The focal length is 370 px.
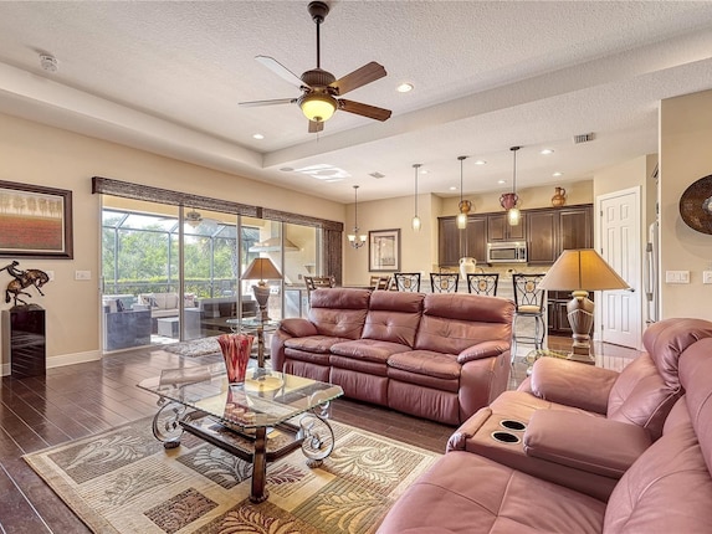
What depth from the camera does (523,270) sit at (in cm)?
755

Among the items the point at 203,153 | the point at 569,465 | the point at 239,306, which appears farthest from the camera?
the point at 239,306

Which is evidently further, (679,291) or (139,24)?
(679,291)

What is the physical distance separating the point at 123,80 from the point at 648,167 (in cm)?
661

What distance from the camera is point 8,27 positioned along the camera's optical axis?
2942 mm

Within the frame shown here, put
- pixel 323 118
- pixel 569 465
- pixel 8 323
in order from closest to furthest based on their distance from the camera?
pixel 569 465
pixel 323 118
pixel 8 323

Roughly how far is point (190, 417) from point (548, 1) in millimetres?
3817

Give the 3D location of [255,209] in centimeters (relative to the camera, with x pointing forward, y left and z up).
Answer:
(682, 185, 106)

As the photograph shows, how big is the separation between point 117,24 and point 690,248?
5252mm

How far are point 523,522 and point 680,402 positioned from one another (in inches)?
27.2

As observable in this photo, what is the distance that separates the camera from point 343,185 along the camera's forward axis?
729 centimetres

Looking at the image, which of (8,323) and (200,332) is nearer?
(8,323)

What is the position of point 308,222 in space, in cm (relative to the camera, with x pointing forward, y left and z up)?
(803, 102, 96)

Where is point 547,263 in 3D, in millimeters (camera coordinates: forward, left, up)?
(7276, -3751, 62)

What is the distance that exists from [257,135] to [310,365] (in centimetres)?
342

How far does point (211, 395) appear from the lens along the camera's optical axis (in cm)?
226

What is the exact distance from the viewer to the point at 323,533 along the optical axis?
5.48 feet

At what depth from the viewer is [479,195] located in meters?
8.11

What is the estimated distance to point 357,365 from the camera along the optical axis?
326cm

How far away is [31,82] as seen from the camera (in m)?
3.66

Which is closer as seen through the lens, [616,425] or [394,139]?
[616,425]

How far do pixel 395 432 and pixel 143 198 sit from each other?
15.4 ft

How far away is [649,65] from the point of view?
3104mm
